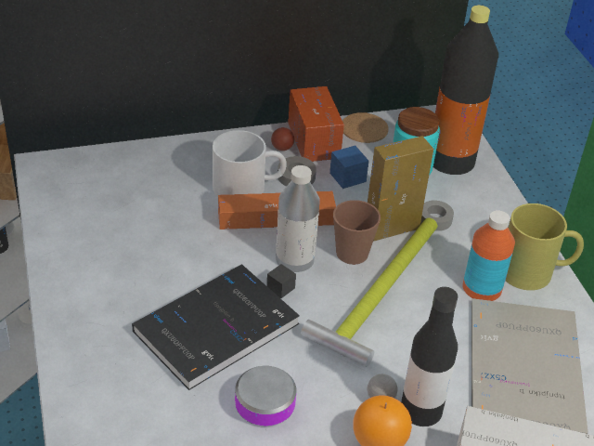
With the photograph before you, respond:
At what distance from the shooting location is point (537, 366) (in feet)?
4.926

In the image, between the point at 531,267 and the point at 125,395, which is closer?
the point at 125,395

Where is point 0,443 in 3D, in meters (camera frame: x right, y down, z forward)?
(-0.688, 0.511, 2.370)

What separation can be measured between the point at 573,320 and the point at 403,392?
33.0 centimetres

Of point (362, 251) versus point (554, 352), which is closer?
point (554, 352)

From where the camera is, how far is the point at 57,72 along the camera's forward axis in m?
1.814

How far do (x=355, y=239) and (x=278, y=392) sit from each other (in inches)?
12.23

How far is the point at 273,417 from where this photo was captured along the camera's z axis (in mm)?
1391

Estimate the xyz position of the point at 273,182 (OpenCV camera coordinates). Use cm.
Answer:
(-4.2, -7.1, 179.9)

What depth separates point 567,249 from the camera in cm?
234.8

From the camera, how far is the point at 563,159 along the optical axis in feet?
10.817

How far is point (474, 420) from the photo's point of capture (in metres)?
1.331

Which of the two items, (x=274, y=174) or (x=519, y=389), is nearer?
(x=519, y=389)

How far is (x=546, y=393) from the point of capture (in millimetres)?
1464

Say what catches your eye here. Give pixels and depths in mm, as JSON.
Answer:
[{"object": "cup", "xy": [355, 219], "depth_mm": 1665}, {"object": "can", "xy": [265, 396], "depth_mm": 1401}]

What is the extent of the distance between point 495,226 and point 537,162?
5.993 feet

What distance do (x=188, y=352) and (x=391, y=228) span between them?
42.2cm

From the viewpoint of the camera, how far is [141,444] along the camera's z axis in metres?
1.373
